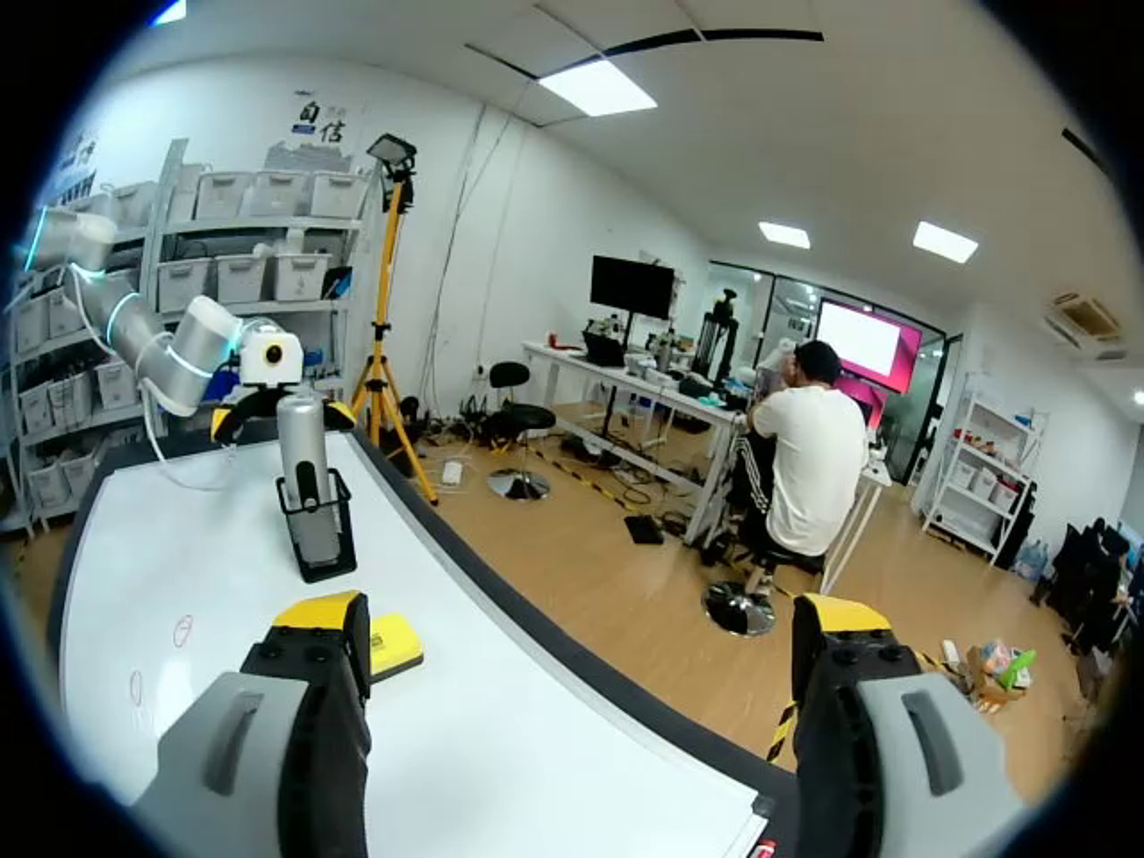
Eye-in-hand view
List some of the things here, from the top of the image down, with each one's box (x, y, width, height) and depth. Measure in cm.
1. white storage bin: [311, 172, 57, 46], 127.7 cm
2. yellow tripod: [350, 179, 88, 327], 170.5 cm
3. white storage bin: [275, 254, 54, 46], 129.8 cm
4. black computer monitor: [590, 256, 84, 64], 243.8 cm
5. black stool: [488, 361, 68, 139], 218.0 cm
6. black bottle holder: [275, 468, 81, 115], 34.4 cm
7. black stool: [702, 522, 124, 114], 142.8 cm
8. yellow sponge eraser: [370, 613, 54, 70], 25.6 cm

